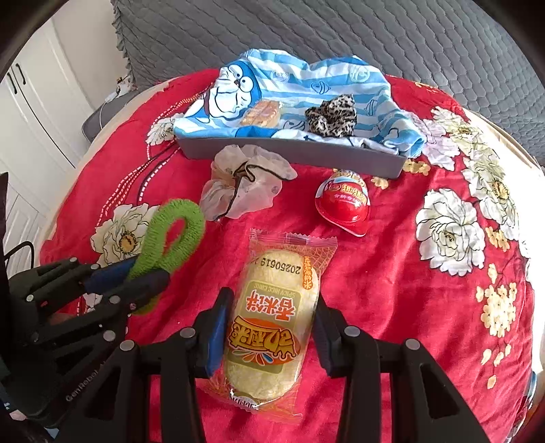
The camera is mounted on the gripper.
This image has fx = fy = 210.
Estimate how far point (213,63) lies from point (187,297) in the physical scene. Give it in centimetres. 69.5 cm
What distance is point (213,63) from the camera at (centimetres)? 48.0 cm
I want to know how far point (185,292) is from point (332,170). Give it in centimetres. 21.1 cm
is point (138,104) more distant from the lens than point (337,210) yes
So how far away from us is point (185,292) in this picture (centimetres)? 18.7 cm
